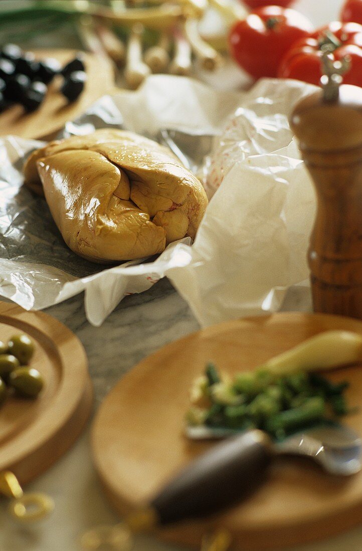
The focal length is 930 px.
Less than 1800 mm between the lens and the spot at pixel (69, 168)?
yes
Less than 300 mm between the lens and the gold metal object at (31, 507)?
no
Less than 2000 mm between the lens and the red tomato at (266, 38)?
yes
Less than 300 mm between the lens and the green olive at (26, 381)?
no
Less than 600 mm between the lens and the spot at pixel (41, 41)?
no
